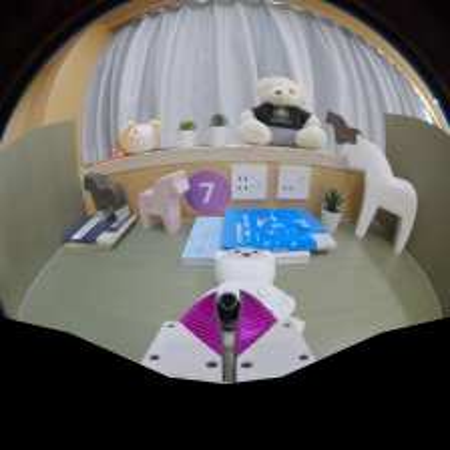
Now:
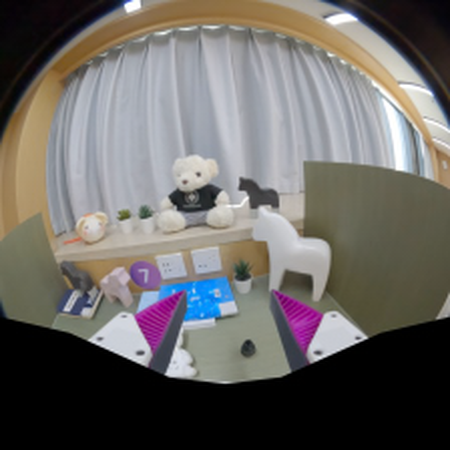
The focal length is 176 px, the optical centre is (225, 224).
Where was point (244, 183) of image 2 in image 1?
[331, 117]
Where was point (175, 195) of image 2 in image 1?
[260, 109]
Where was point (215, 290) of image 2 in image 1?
[301, 220]
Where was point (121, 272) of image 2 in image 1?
[180, 175]
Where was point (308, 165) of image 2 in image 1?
[389, 117]
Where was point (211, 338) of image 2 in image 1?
[308, 277]
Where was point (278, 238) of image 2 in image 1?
[377, 167]
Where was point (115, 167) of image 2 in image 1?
[172, 95]
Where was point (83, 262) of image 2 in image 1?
[119, 173]
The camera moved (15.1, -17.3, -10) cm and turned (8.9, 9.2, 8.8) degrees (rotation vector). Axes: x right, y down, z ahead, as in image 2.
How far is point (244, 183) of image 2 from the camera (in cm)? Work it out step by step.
Match in image 1: (331, 117)
Lens distortion: too large to triangulate
Depth ≈ 59.2 cm
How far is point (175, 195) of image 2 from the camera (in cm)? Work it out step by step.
Match in image 1: (260, 109)
Lens distortion: too large to triangulate
Depth ≈ 58.1 cm
